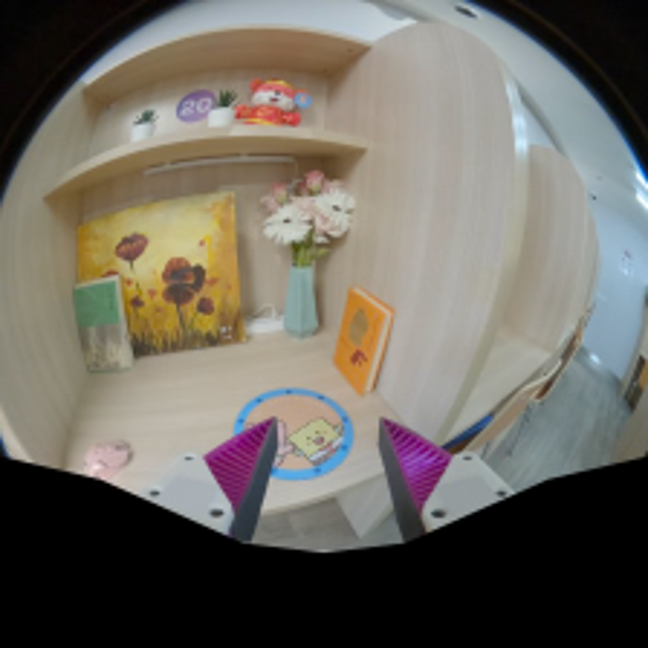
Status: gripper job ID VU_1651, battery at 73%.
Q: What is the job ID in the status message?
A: VU_1651
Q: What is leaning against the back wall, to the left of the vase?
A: A painting of red flowers on yellow
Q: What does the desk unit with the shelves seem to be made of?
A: It seems to be made of pale wood or a wood-look board.
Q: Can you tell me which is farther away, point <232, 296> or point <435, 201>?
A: point <232, 296>
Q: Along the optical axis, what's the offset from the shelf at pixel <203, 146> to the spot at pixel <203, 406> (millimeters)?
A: 103mm
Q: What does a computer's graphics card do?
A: It processes and produces the images shown on the screen.
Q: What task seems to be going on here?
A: Possibly a gripper reaching toward items on a desk
